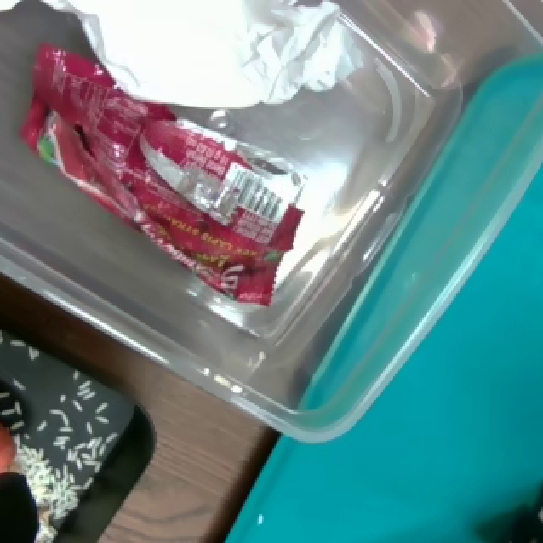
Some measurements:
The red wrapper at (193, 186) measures 5 cm across.
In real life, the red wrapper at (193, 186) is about 13 cm long.
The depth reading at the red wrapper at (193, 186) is 26 cm.
